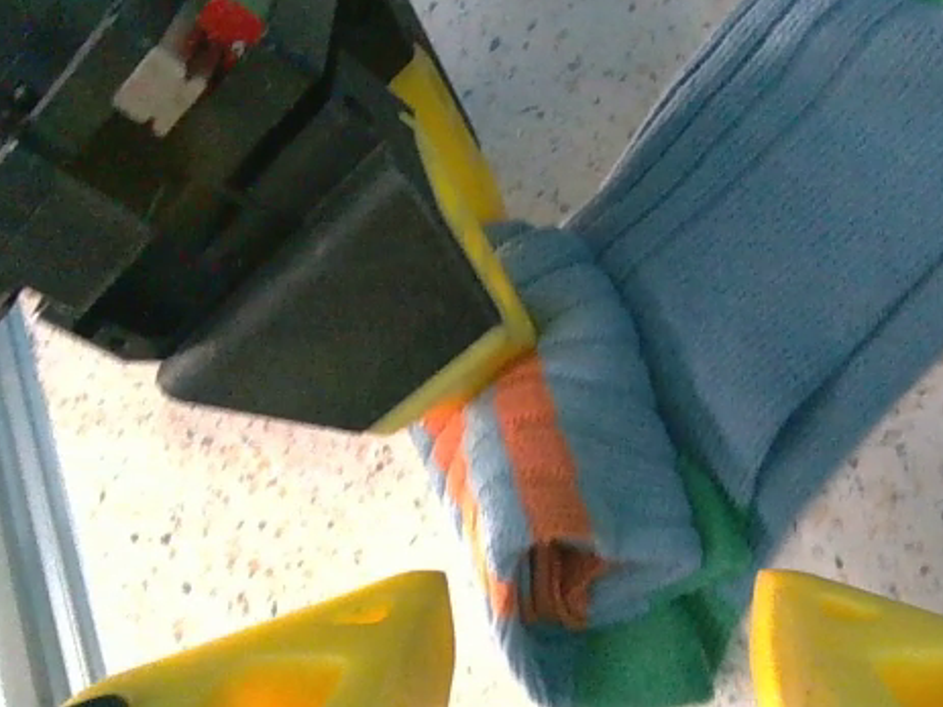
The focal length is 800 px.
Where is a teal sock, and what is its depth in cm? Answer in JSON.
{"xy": [854, 166], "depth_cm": 17.5}
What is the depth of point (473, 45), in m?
0.228
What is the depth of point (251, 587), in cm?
21.8
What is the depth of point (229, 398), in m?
0.136
